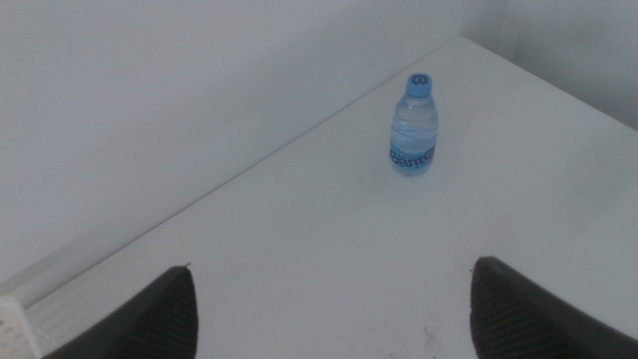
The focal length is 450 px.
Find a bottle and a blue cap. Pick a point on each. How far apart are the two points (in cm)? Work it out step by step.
Bottle: pixel (415, 121), depth ≈ 60.0 cm
Blue cap: pixel (420, 81), depth ≈ 58.1 cm
Offset across the image ≈ 4.9 cm
Depth offset = 60.0 - 58.1 = 1.9 cm
Distance = sqrt(offset across the image^2 + depth offset^2) = sqrt(4.9^2 + 1.9^2) = 5.3 cm
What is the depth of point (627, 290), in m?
0.548
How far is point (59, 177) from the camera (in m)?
0.527
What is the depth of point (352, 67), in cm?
75.3
